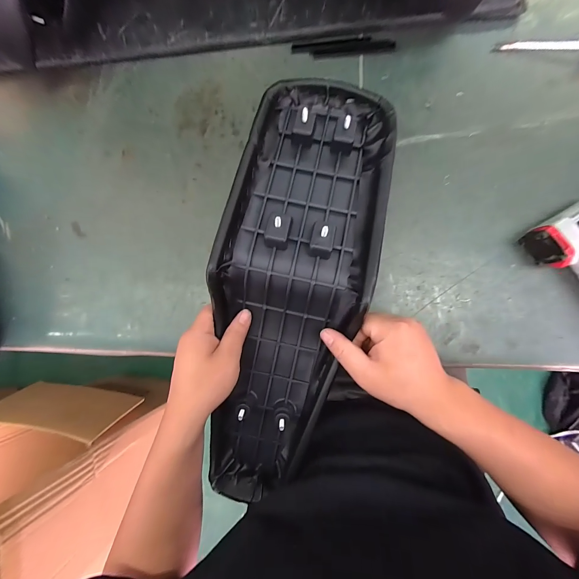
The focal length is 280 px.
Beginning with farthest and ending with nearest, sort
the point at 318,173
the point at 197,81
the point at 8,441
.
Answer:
1. the point at 8,441
2. the point at 197,81
3. the point at 318,173

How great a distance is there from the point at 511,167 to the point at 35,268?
742mm

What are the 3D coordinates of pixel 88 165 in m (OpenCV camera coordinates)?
(-0.321, -0.199, 0.452)

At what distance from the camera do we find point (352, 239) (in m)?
0.317

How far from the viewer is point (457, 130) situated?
1.251ft

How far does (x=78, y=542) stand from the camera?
54.3 centimetres

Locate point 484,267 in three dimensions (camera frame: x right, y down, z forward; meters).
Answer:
(0.253, -0.028, 0.368)

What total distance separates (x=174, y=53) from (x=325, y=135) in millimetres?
295

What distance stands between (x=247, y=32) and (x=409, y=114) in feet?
0.859

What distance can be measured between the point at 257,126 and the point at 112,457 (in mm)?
798

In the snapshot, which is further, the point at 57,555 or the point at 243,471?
the point at 57,555

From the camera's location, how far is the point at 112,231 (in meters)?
0.449

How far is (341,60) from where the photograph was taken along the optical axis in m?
0.404

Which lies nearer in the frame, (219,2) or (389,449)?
(389,449)

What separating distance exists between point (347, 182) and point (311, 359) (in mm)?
219

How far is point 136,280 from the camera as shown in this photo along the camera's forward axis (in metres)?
0.452

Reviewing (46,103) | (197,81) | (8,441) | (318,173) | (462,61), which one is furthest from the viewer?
(8,441)

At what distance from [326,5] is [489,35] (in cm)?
22.1

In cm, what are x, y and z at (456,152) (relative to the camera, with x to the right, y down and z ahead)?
(22.3, -18.3, 37.9)

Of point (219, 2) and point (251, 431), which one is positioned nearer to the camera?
point (251, 431)

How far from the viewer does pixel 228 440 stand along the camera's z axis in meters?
0.363

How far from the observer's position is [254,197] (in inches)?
12.87

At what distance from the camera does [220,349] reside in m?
0.309
